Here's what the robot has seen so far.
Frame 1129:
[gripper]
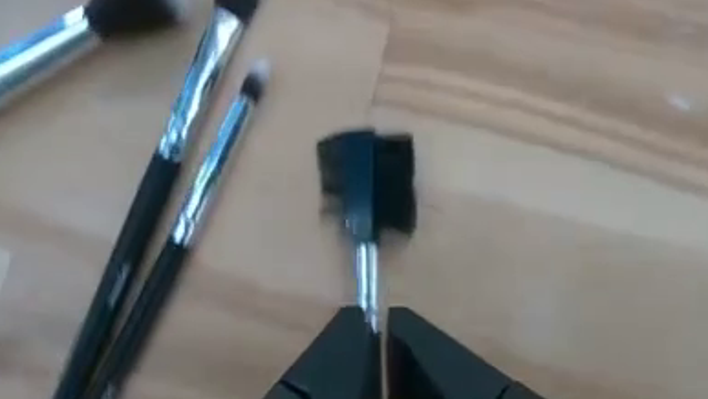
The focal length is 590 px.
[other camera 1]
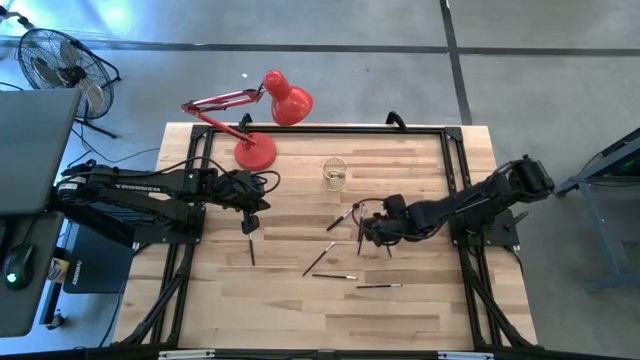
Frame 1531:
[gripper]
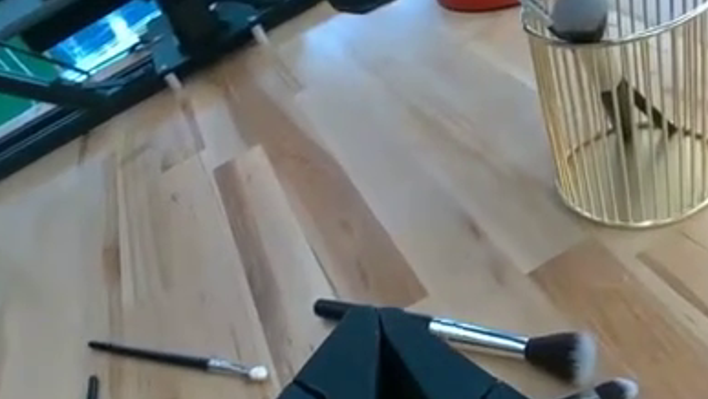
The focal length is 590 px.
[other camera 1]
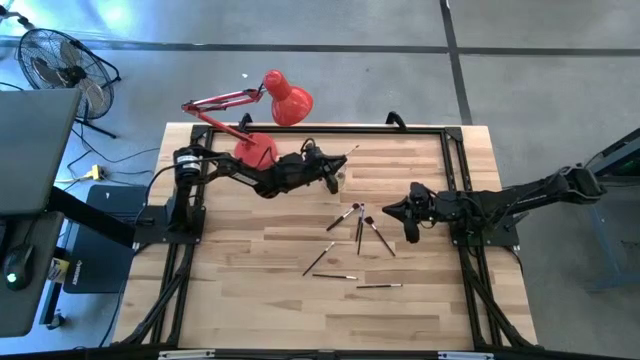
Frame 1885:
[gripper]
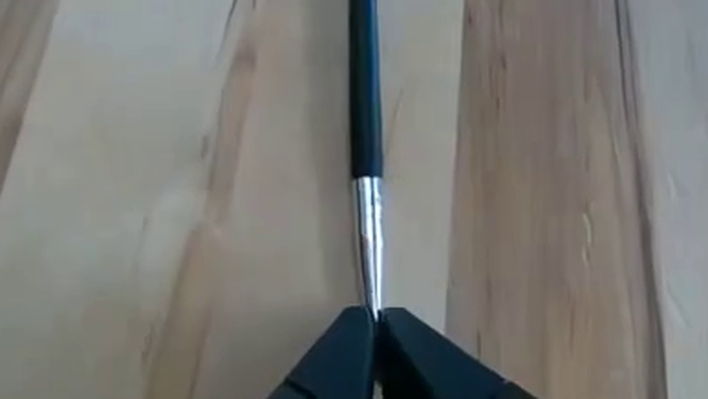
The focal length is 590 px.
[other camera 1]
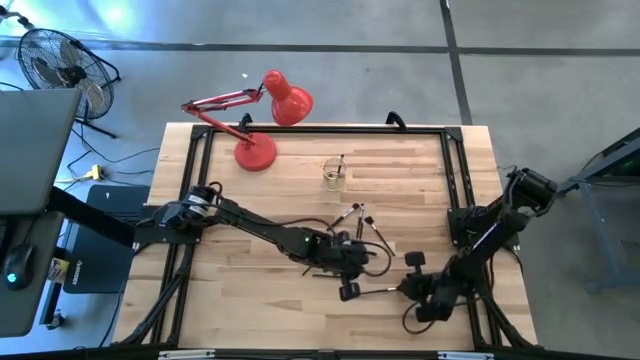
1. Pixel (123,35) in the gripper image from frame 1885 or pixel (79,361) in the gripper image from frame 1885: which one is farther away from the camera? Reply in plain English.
Pixel (123,35) in the gripper image from frame 1885, by depth.
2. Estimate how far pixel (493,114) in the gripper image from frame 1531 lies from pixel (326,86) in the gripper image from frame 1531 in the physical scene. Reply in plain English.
I'd say 168 millimetres.
